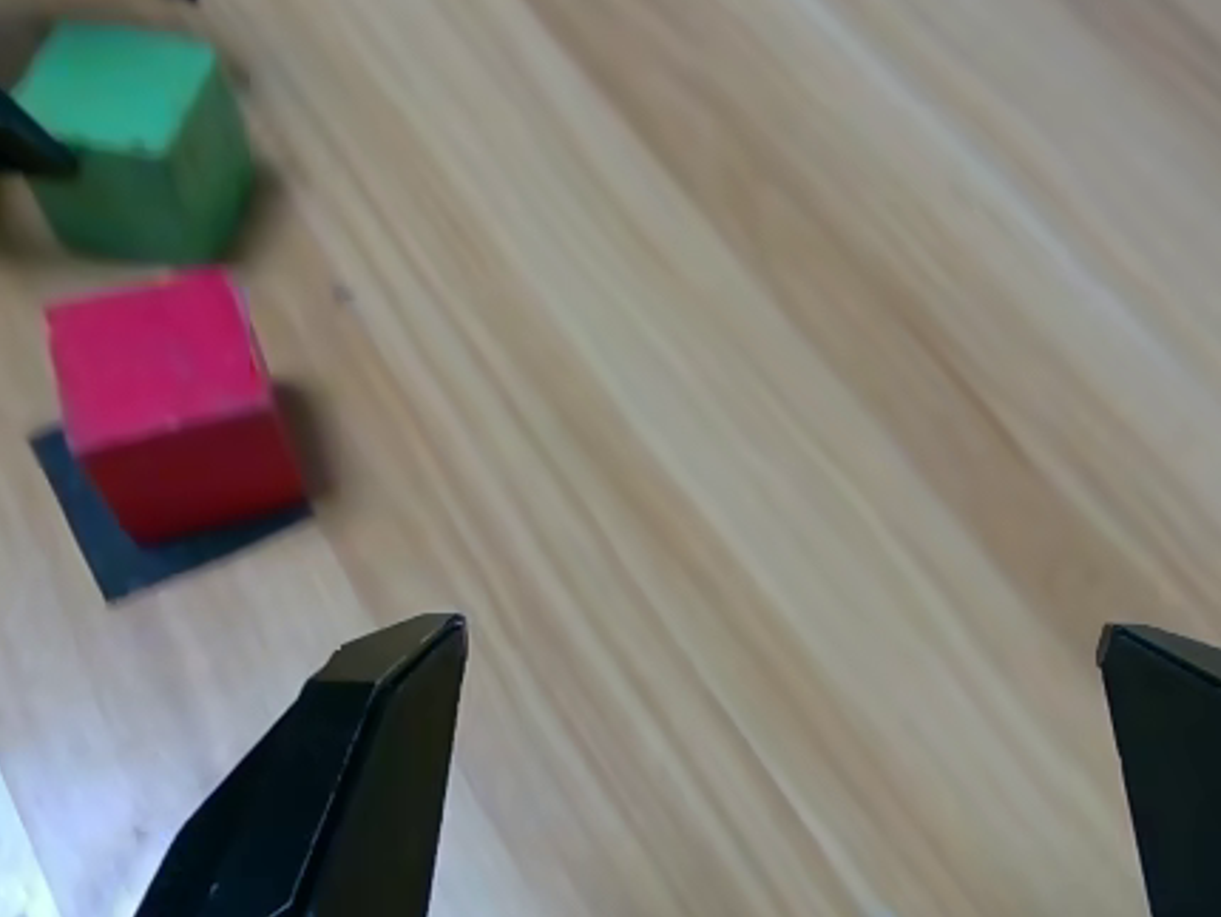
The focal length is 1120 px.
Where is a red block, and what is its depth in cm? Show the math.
Position in the image: (171, 418)
Endpoints: (134, 287), (205, 529)
Apparent size = √((205 - 134)² + (529 - 287)²) = 252 px
Physical size ≈ 5.3 cm
Distance = focal length · physical size / apparent size = 1120 · 5.3 / 252 = 23.6 cm
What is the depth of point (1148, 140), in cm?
34.1
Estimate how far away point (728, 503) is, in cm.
27.2
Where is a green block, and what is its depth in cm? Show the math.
Position in the image: (140, 100)
Endpoints: (125, 256), (142, 30)
Apparent size = √((142 - 125)² + (256 - 30)²) = 227 px
Physical size ≈ 5.6 cm
Distance = focal length · physical size / apparent size = 1120 · 5.6 / 227 = 27.6 cm
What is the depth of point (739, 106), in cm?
33.8
